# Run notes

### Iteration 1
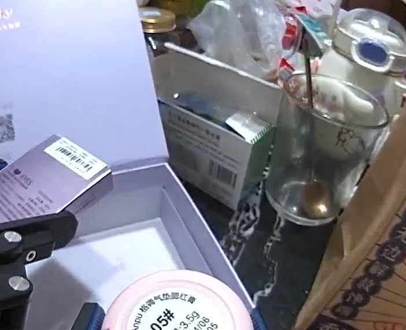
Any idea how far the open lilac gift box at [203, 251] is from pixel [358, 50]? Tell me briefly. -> Close to 22.8 cm.

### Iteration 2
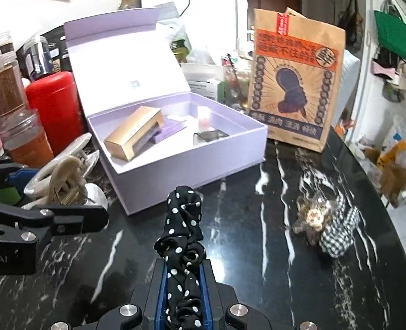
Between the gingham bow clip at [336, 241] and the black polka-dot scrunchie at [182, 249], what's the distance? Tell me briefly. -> approx 16.5 cm
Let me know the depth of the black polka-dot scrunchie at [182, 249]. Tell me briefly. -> 10.3 cm from the camera.
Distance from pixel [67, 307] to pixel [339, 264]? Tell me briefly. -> Approximately 27.6 cm.
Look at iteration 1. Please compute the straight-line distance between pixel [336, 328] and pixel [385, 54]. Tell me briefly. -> Roughly 23.9 cm.
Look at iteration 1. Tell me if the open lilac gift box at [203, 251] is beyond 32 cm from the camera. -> No
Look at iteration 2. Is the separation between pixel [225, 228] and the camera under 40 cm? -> Yes
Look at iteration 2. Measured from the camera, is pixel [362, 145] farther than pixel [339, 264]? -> Yes
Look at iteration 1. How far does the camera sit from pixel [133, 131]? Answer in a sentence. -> The depth is 24.2 cm.
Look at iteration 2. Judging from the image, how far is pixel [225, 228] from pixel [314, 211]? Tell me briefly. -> About 9.8 cm, straight-line.
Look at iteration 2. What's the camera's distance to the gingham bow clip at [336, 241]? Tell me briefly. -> Estimated at 18.6 cm.
